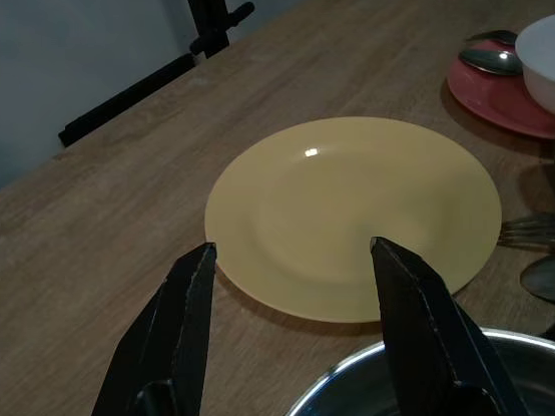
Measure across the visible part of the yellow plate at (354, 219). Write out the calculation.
True size ≈ 20.8 cm
Endpoints: (205, 219), (500, 219)
Size in the image = 500 − 205 = 295 px
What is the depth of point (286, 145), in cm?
37.6
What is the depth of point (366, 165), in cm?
34.8
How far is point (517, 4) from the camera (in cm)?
52.6
